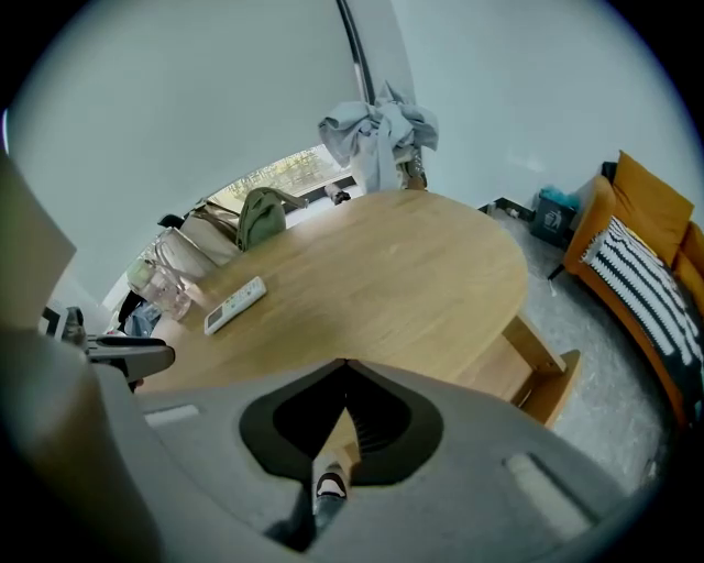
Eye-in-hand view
Camera distance of the surface at (444, 234) in cm? Answer in a sentence. It's 29.1 centimeters away.
Any idea how far the surface at (444, 234) is from the surface at (207, 238) in cm? Answer in a sentence. They're about 61.2 centimeters apart.
Of the surface at (356, 313) and the surface at (447, 326), which one is farther from the camera? Answer in a sentence. My answer is the surface at (356, 313).
Estimate, in the real 3D scene, the distance from the surface at (385, 166) to the surface at (447, 326). Report lengths in cm. Tell me briefly. About 45.4 centimeters apart.
How far from the camera would you say the surface at (289, 326) is in cm? Tell me briefly. 24.2 centimeters or so.
